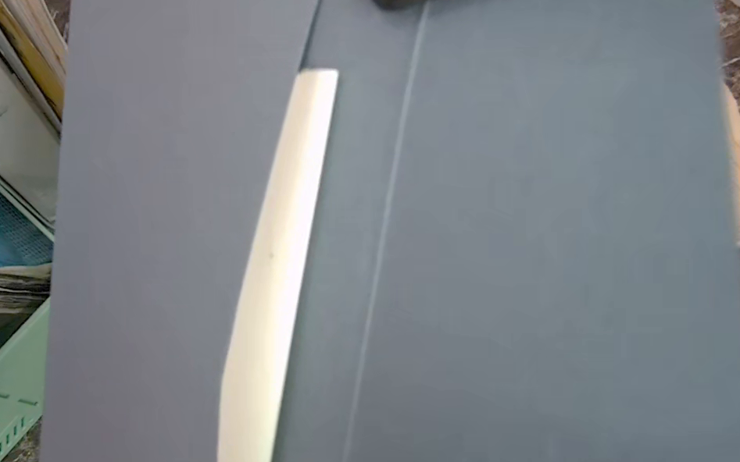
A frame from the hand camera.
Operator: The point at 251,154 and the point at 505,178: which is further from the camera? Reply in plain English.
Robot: Between the point at 251,154 and the point at 505,178, the object deeper in the scene is the point at 251,154.
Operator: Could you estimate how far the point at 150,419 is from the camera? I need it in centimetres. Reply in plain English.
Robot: Measured from the camera, the point at 150,419 is 11.8 centimetres away.
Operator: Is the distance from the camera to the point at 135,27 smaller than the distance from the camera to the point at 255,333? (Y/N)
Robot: N
